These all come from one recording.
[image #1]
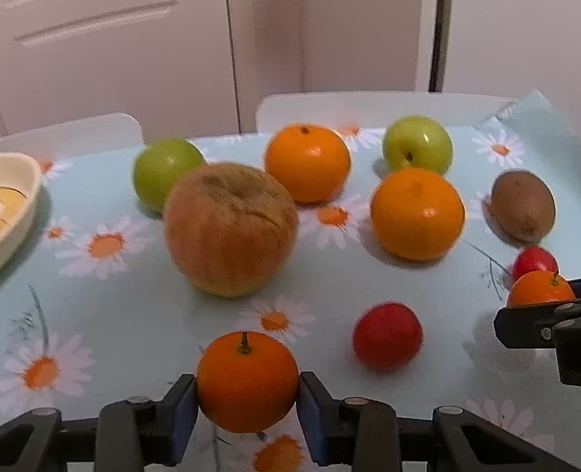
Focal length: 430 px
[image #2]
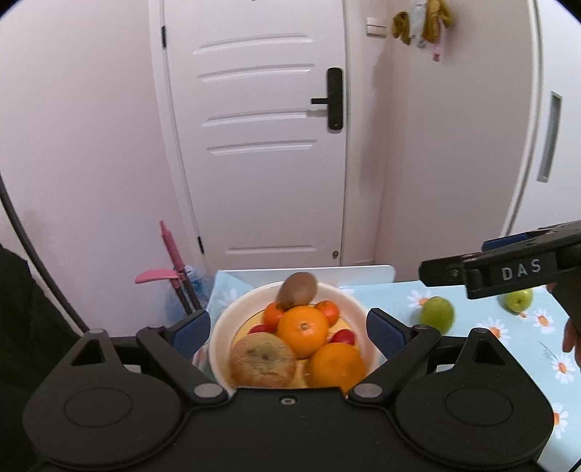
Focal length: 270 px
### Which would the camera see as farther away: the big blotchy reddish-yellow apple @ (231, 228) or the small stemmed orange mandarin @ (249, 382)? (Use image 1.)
the big blotchy reddish-yellow apple

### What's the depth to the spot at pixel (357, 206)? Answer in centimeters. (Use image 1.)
approximately 30.2 cm

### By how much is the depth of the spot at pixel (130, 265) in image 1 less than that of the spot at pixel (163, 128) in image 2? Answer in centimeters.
78.0 cm

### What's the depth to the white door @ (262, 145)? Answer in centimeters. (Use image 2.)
approximately 112.2 cm

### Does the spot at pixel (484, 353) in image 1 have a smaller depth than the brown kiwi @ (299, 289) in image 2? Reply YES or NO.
YES

